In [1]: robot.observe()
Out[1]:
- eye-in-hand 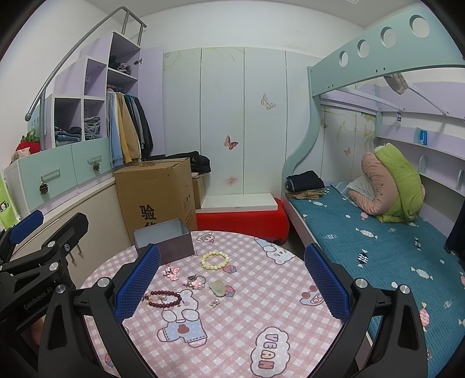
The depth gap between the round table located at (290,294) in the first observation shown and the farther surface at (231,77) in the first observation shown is 1.09 m.
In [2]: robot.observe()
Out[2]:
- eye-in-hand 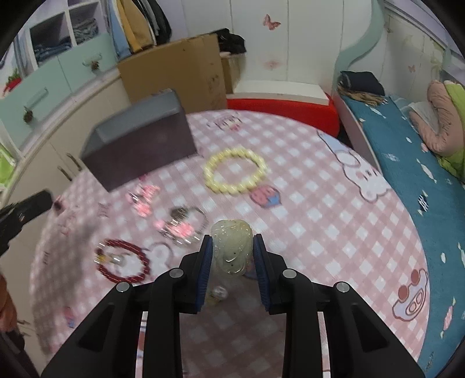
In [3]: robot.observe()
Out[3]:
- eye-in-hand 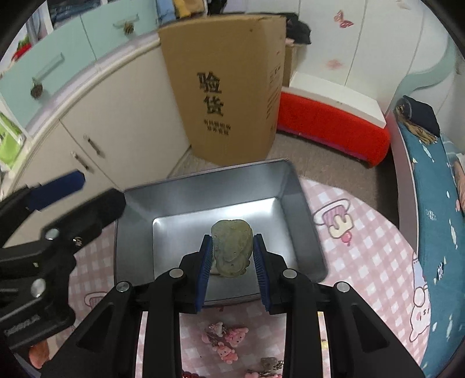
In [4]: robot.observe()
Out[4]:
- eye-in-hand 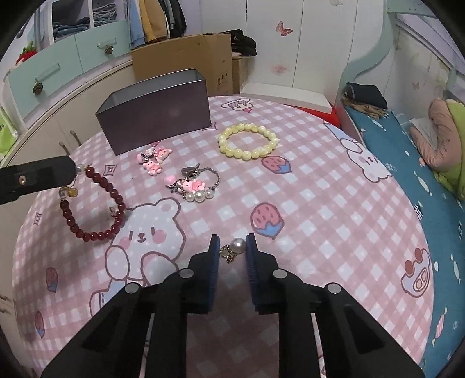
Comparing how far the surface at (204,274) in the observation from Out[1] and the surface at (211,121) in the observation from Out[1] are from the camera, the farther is the surface at (211,121) in the observation from Out[1].
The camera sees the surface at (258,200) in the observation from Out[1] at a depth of 1.61 m.
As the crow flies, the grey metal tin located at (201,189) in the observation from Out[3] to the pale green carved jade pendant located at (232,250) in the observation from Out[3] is 0.06 m.
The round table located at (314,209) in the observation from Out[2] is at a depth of 0.16 m.
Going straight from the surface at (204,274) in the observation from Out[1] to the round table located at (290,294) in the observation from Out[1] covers 0.20 m.
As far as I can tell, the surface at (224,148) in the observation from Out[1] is 1.64 m from the camera.
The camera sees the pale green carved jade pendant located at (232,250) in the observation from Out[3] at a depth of 0.12 m.
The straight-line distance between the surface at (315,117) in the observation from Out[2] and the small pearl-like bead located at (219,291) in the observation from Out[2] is 1.22 m.
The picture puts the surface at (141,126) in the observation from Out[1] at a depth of 1.32 m.
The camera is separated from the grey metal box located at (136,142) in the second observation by 0.18 m.
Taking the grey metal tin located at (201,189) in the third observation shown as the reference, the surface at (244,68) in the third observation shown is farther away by 0.37 m.
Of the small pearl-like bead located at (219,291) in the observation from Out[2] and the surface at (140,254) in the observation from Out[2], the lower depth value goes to the small pearl-like bead located at (219,291) in the observation from Out[2].
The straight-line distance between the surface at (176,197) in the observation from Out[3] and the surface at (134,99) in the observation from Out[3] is 0.67 m.
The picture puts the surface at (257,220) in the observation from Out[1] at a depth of 1.48 m.
